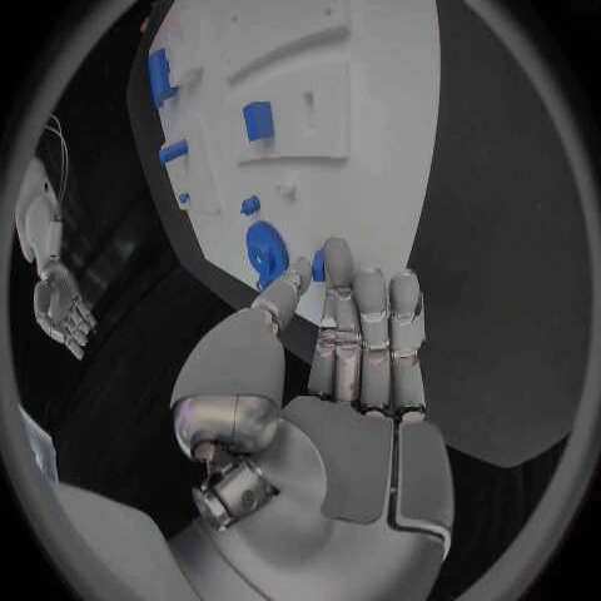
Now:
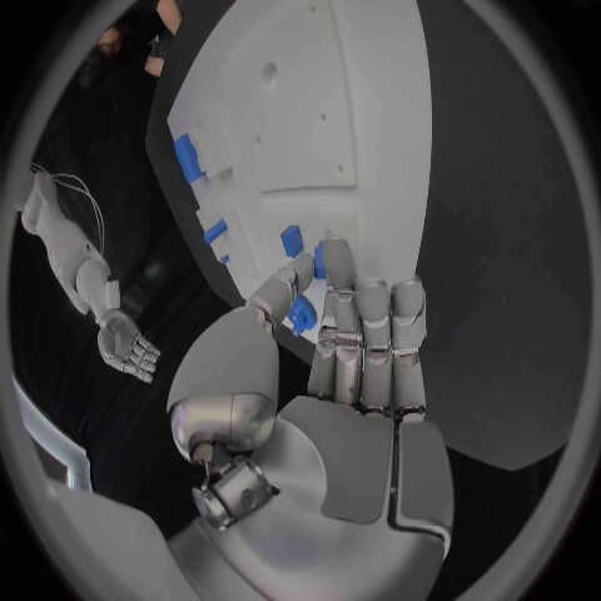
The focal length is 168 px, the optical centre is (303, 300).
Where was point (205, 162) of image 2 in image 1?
[176, 65]
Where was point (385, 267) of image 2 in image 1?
[389, 142]
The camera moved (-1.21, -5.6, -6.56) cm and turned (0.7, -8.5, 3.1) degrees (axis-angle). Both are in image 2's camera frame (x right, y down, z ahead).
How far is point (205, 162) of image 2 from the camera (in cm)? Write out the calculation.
Match in image 1: (176, 65)
Lens distortion: too large to triangulate
Depth by eye ≈ 16.7 cm
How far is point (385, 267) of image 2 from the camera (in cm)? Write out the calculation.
Match in image 1: (389, 142)
Lens distortion: too large to triangulate
Depth by eye ≈ 13.5 cm
